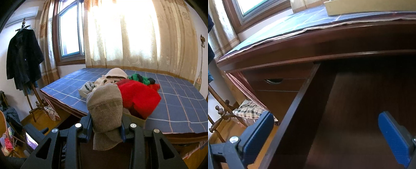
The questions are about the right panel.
Prompt: Depth reading at the pulled-out dark wooden drawer at 296,111? Tell me briefly.
Response: 167 millimeters, roughly.

Prompt: Checking: how far is the small closed drawer at 273,81 from my camera right now? Tell me briefly.
Response: About 372 millimeters.

Prompt: does the spot at pixel 355,12 exceed 300 millimeters in distance from the camera
Response: No.

Prompt: For this image, determine the depth of the checked bag at 251,111. Answer in a sentence.
Response: The camera is 961 millimeters from the checked bag at 251,111.

Prompt: How far back from the lens is the spot at pixel 233,104? Tell me briefly.
Response: 1366 millimeters or so.

Prompt: Along the viewing direction, how far away is the spot at pixel 255,92? Answer in a sentence.
Response: The camera is 474 millimeters from the spot at pixel 255,92.

Prompt: What's the distance between the small closed drawer at 273,81 and the tray at 391,4? Tell me briefly.
Response: Estimated: 354 millimeters.

Prompt: does the tray at 391,4 exceed 90 millimeters in distance from the camera
Response: Yes.

